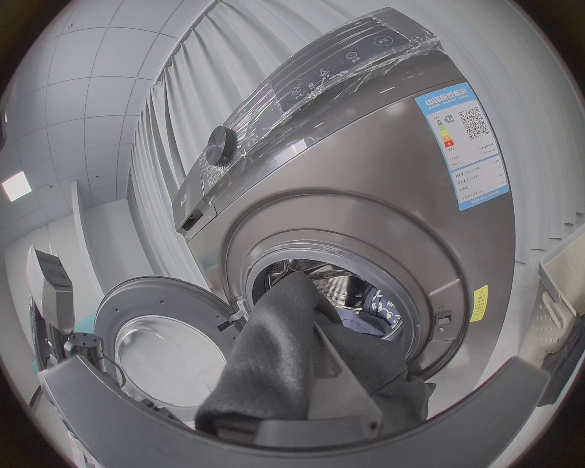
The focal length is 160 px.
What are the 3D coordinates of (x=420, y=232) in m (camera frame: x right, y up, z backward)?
(0.127, 0.001, -0.131)

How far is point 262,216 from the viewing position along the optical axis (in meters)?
0.225

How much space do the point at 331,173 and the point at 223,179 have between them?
160 mm

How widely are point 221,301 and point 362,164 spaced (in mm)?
380

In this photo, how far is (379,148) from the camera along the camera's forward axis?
124 millimetres

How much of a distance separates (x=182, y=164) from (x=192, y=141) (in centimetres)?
23.2

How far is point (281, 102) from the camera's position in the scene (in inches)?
5.66

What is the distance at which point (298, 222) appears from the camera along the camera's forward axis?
20.2 cm

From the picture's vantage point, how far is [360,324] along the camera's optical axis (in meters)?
0.339

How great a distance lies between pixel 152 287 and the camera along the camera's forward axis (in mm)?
260

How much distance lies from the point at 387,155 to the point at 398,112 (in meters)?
0.042

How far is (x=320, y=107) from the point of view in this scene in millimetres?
130

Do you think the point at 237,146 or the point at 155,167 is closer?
the point at 237,146

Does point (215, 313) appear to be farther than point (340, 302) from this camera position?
No

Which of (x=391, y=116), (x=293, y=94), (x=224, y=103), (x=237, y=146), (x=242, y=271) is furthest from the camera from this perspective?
(x=224, y=103)

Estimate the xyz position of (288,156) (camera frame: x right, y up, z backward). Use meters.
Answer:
(-0.005, 0.087, -0.167)

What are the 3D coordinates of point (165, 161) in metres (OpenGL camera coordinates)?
(-1.176, 0.666, -1.133)

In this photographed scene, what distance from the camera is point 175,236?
128.7 centimetres

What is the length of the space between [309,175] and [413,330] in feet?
0.791

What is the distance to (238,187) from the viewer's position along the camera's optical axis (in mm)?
217

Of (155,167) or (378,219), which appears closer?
(378,219)

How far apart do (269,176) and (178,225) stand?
0.316 m

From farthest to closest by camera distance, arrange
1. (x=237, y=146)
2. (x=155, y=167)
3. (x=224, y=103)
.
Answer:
(x=155, y=167)
(x=224, y=103)
(x=237, y=146)
